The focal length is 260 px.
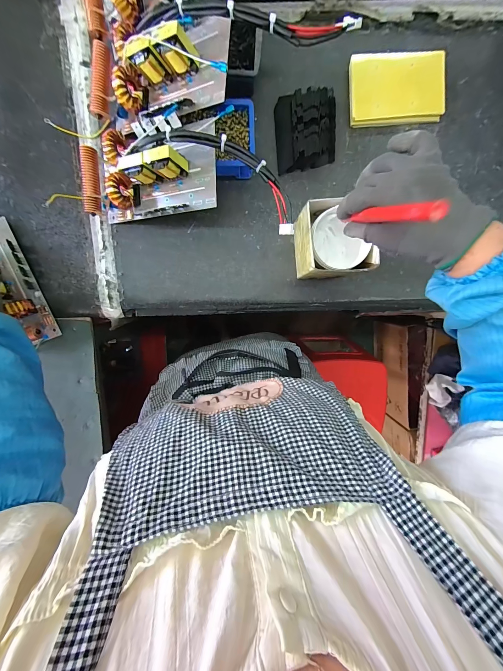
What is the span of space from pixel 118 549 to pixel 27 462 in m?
0.157

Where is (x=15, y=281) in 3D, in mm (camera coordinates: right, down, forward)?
(-421, -96, 459)

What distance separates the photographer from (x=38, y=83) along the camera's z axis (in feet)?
1.457

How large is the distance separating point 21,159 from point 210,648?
2.211ft

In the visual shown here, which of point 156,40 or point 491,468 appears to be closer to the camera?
point 491,468

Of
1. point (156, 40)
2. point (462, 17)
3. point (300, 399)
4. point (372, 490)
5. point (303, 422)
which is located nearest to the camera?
point (372, 490)

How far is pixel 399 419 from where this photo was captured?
1121mm

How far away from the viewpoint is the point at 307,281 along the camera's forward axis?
49.8cm

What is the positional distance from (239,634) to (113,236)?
1.764 ft

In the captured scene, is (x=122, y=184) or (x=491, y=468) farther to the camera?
(x=122, y=184)

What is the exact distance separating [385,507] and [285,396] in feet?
0.396

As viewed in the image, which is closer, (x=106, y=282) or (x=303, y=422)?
(x=303, y=422)

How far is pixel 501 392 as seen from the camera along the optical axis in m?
0.270

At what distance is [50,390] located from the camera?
496mm

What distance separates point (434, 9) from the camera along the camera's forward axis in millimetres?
463

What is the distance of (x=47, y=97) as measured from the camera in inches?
17.53

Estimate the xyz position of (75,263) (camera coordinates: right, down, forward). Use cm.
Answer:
(-32.3, -13.2, 47.4)

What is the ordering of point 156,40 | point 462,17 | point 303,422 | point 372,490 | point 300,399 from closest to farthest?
point 372,490 < point 303,422 < point 300,399 < point 156,40 < point 462,17

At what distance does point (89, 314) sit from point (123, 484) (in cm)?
39.2

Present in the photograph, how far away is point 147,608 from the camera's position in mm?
141

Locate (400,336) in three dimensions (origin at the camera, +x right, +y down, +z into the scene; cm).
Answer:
(61.1, 0.4, 105.8)

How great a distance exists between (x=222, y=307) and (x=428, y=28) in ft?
2.049

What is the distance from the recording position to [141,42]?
35.5cm
